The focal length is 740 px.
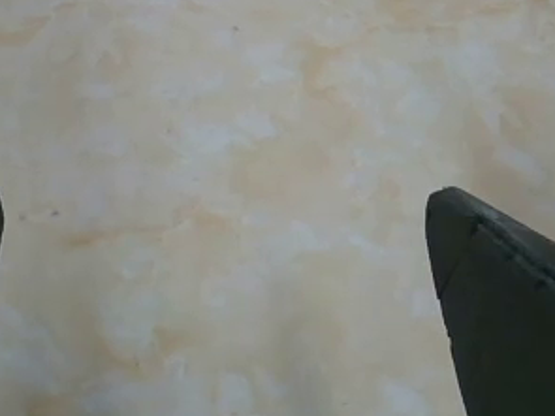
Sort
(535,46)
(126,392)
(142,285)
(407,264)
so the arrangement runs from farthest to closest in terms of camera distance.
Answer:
(535,46), (407,264), (142,285), (126,392)

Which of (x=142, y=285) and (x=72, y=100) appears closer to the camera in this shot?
(x=142, y=285)

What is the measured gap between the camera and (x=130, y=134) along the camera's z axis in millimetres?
349

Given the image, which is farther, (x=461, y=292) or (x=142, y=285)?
(x=142, y=285)

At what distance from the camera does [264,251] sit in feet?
1.072

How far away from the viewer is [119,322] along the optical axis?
30.2 centimetres

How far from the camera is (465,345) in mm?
136

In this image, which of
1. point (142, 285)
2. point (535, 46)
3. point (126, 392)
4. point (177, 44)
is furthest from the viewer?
point (535, 46)

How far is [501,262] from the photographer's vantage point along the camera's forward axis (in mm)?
118

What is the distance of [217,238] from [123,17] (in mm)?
144

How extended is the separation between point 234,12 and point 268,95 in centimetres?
6.2

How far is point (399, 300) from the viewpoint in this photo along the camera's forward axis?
32.2 centimetres

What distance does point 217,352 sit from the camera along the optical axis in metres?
0.301

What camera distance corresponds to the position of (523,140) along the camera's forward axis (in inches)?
14.79

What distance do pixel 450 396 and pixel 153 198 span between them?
5.83 inches

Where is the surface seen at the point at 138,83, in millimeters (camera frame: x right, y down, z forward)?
(-71, -63, 366)

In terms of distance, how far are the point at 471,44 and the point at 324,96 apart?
94 millimetres

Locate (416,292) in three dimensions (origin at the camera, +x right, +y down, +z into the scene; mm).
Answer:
(58, 35, 325)

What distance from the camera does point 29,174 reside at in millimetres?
332

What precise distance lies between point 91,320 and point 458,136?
0.197 meters

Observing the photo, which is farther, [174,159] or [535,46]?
[535,46]

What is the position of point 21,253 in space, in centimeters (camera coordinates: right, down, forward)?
(-11.0, 2.0, 31.2)
